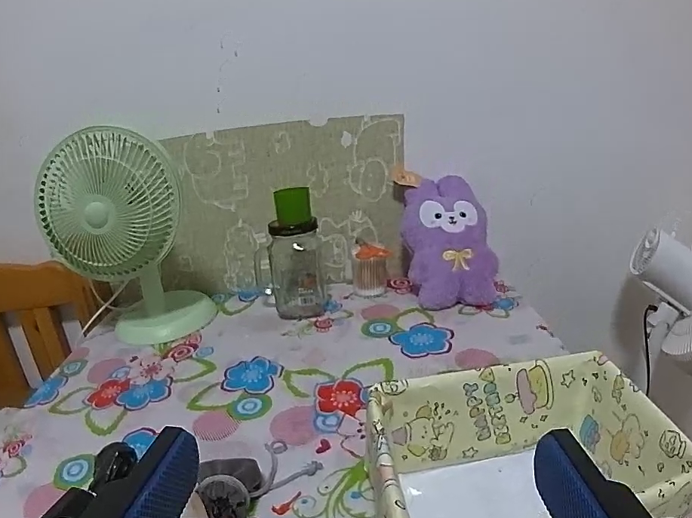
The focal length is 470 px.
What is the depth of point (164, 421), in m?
0.465
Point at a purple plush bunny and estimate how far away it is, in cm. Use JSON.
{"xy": [454, 265], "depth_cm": 66.6}
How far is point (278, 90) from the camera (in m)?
0.685
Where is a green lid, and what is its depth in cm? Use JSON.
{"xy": [291, 200], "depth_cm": 63.1}
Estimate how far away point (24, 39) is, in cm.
57.9
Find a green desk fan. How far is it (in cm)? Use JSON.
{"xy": [106, 197], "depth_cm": 50.9}
